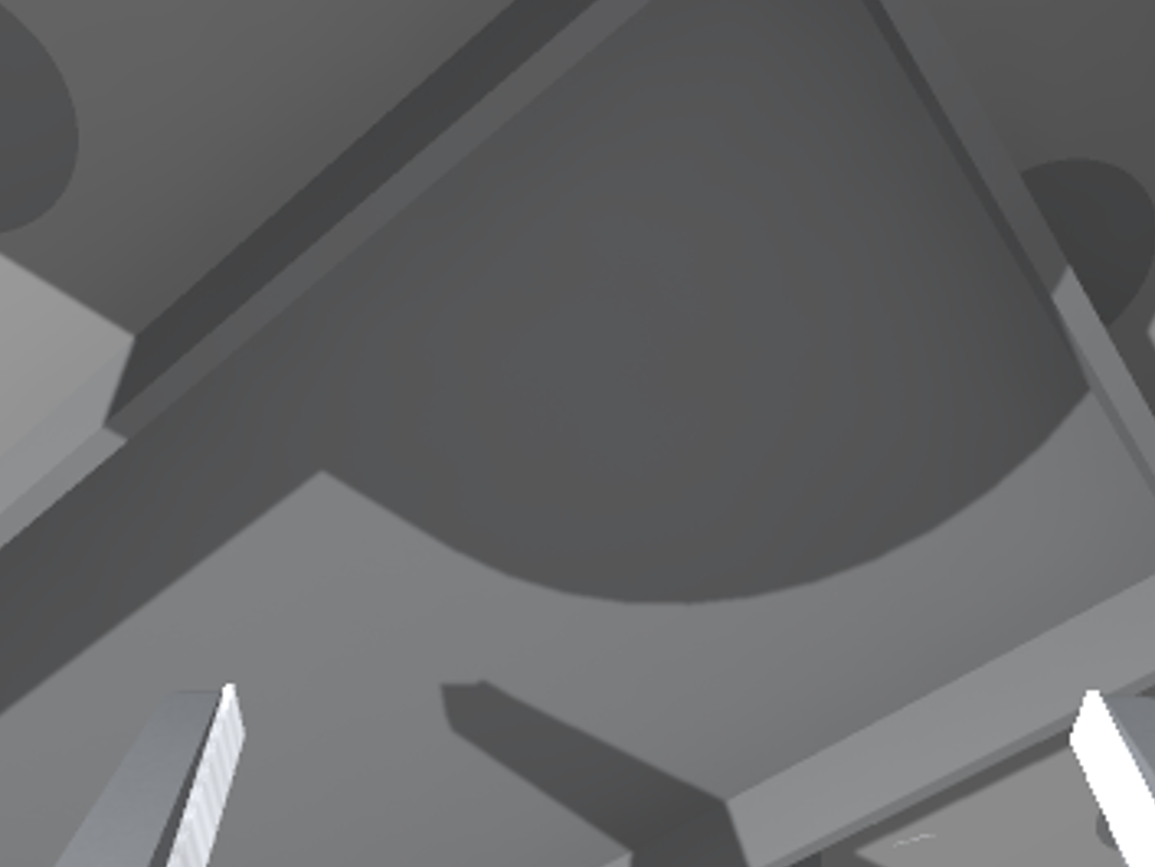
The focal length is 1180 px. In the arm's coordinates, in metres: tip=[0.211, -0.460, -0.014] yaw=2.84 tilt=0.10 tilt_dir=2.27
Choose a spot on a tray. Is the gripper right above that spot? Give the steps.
Tray: at (508, 521)
Going straight down, the gripper lands at: (628, 556)
Gap right in the picture ≈ -0.013 m
Gap up in the picture ≈ 0.006 m
Picture right, in the arm's axes = (cos(yaw), sin(yaw)) = (cos(2.84), sin(2.84)) = (-0.955, 0.297)
Picture up, in the arm's axes = (-sin(yaw), cos(yaw)) = (-0.297, -0.955)
Move = gap right · picture right + gap up · picture up = -0.013 · (-0.955, 0.297) + 0.006 · (-0.297, -0.955) = (0.011, -0.010) m
Goal = tip + move = (0.211, -0.460) + (0.011, -0.010) = (0.222, -0.470) m
Distance to move = √(0.011² + (-0.010)²) = 0.015 m
Lined up (within 0.02 m)? 0.015 < 0.02, so yes
